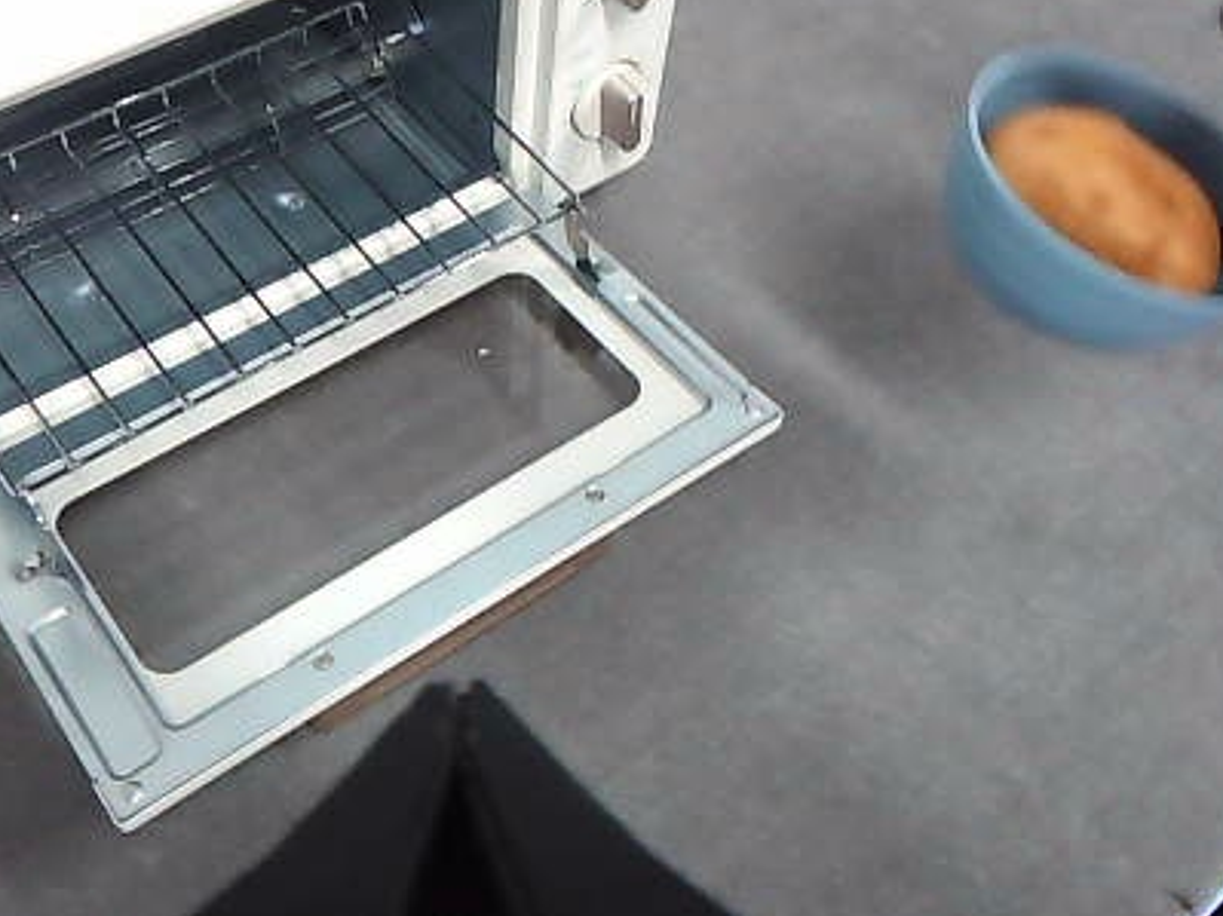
The blue bowl lies at roughly fifty centimetres from the camera.
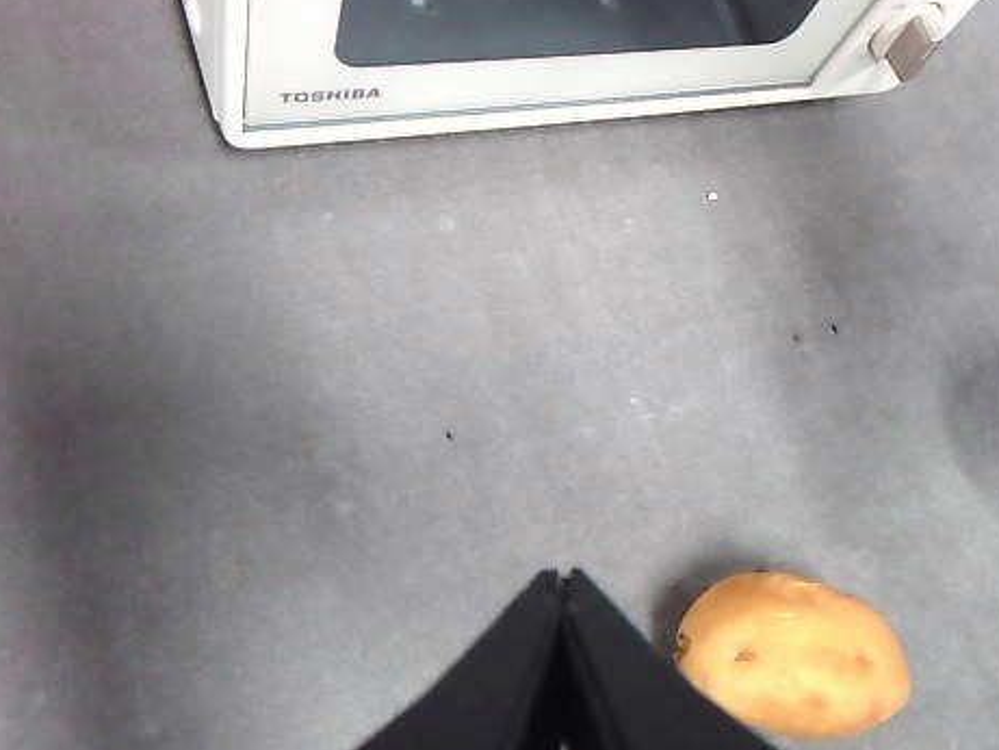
The potato lies at roughly thirty-eight centimetres from the camera.
